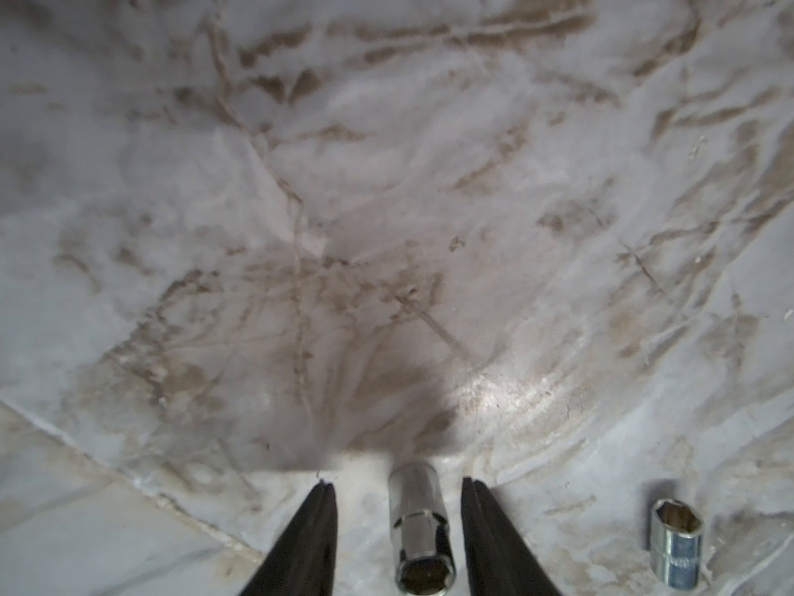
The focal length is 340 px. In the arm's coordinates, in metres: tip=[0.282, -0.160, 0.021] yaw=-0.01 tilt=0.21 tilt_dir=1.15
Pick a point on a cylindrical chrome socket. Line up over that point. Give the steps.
Cylindrical chrome socket: pixel (420, 527)
Going straight down, the gripper lands at: (401, 499)
Gap right in the picture: about 0.004 m
Gap up in the picture: about -0.001 m
Picture right, in the arm's axes = (cos(yaw), sin(yaw)) = (cos(-0.01), sin(-0.01)) = (1.000, -0.010)
Picture up, in the arm's axes = (-sin(yaw), cos(yaw)) = (0.010, 1.000)
Move = gap right * picture right + gap up * picture up = 0.004 * (1.000, -0.010) + (-0.001) * (0.010, 1.000) = (0.004, -0.001) m
Target = tip + move = (0.282, -0.160) + (0.004, -0.001) = (0.286, -0.161) m
Length of the move = sqrt(0.004^2 + (-0.001)^2) = 0.004 m
Lined up before the move (within 0.02 m)? 0.004 < 0.02, so yes
